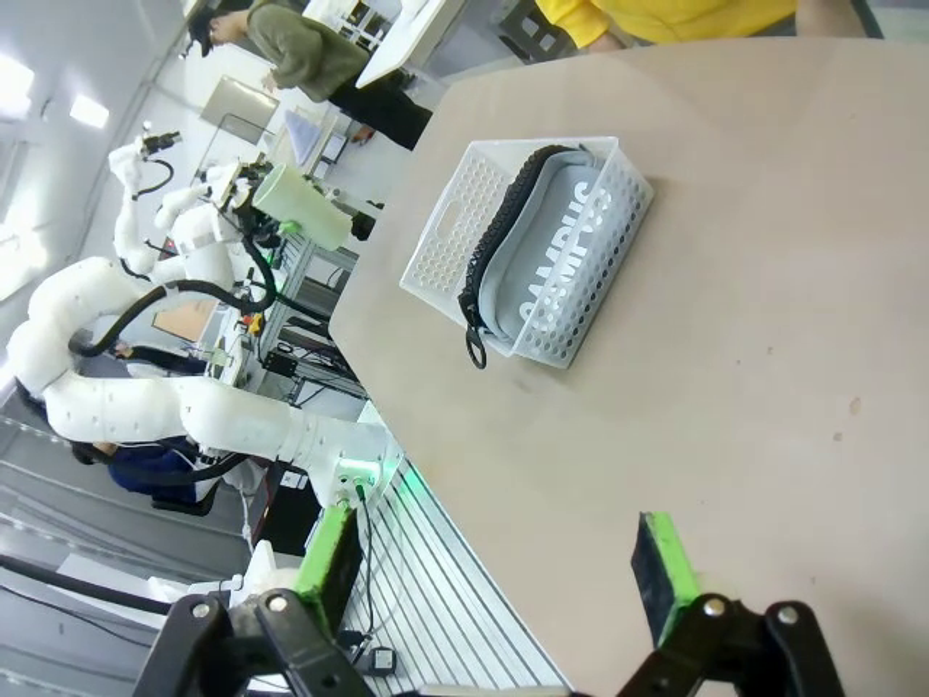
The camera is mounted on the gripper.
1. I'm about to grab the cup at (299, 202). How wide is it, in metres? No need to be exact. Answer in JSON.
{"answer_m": 0.09}
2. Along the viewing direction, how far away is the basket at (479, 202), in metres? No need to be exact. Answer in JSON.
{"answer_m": 0.67}
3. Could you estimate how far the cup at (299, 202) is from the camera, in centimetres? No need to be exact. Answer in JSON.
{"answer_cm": 81}
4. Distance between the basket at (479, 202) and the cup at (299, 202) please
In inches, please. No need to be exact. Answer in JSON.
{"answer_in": 13}
